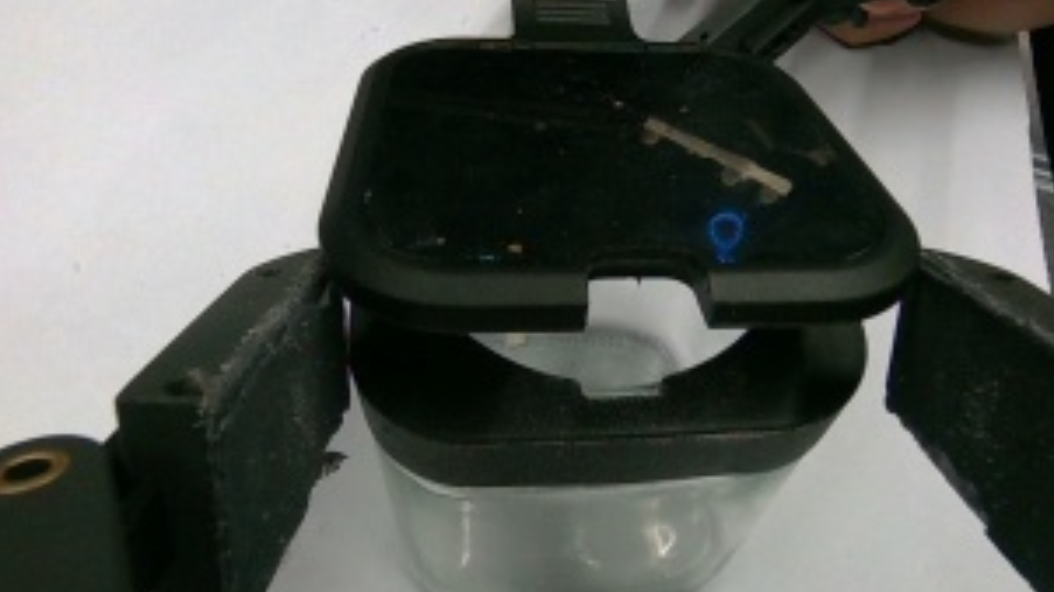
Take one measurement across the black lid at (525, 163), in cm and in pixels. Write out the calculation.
True span ≈ 6.5 cm
Endpoints: (336, 168), (857, 156)
Span in the image = √((857 − 336)² + (168 − 156)²) = 521 px
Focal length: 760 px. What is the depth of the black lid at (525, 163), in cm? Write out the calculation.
Distance from the camera = focal length × true span ÷ span in the image = 760 × 6.5 ÷ 521 = 9.5 cm
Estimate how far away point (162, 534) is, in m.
0.07
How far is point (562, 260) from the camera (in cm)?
7.9
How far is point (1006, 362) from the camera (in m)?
0.08
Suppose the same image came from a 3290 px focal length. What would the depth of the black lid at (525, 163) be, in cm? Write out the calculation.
Distance from the camera = focal length × true span ÷ span in the image = 3290 × 6.5 ÷ 521 = 41.0 cm
